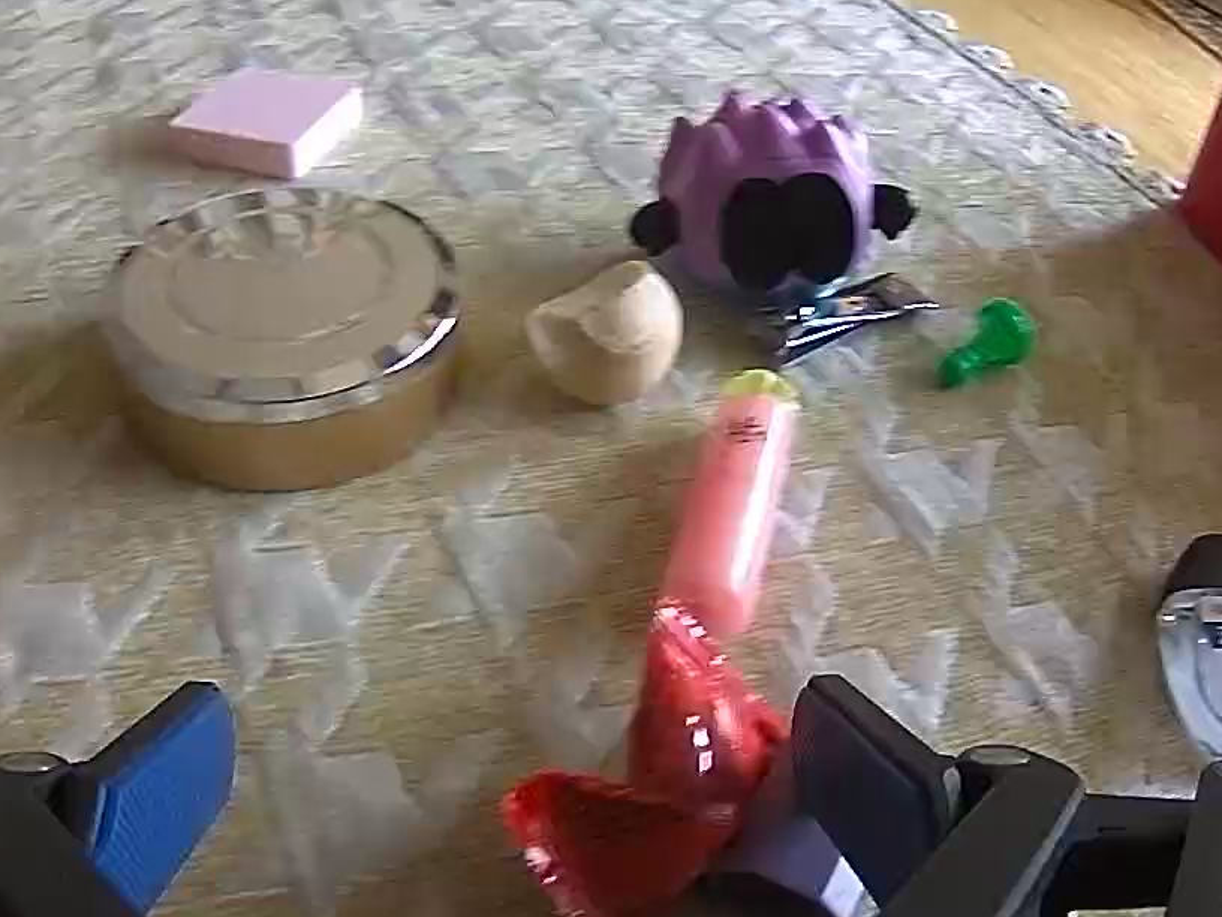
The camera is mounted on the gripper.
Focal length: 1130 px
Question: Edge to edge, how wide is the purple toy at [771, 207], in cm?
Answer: 5.2

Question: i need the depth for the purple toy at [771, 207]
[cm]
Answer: 24.1

